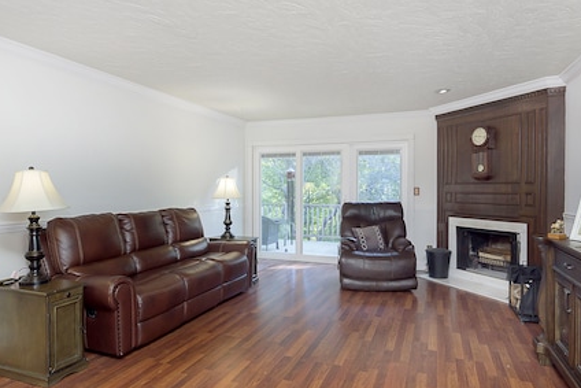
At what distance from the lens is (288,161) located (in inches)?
255

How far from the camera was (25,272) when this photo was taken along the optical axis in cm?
289

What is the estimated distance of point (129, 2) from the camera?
2.23m

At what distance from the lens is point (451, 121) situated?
17.1ft

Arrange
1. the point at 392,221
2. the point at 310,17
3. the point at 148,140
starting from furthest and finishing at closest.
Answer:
the point at 392,221, the point at 148,140, the point at 310,17

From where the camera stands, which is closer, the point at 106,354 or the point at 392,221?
the point at 106,354

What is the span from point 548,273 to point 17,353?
360 centimetres

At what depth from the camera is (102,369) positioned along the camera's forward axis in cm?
266

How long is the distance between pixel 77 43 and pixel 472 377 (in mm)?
3711

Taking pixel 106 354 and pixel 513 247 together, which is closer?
pixel 106 354

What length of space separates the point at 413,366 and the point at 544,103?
3089 mm

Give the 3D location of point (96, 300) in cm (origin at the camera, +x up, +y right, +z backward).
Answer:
(-76, -140, -278)

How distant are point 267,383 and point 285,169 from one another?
430cm

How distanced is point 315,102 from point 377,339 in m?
2.99

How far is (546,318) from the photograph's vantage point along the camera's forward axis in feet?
9.14

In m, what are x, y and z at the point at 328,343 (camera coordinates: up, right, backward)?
(-1.19, 0.30, -3.13)

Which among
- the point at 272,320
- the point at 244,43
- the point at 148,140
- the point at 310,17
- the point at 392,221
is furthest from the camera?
the point at 392,221

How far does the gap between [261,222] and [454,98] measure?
3.59 metres

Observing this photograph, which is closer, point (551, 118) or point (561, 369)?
point (561, 369)

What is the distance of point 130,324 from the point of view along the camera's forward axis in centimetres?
285

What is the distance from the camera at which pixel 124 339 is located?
111 inches

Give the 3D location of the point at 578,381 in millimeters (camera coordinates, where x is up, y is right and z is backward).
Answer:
(-1046, 1613, -2227)

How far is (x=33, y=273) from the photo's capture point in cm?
263
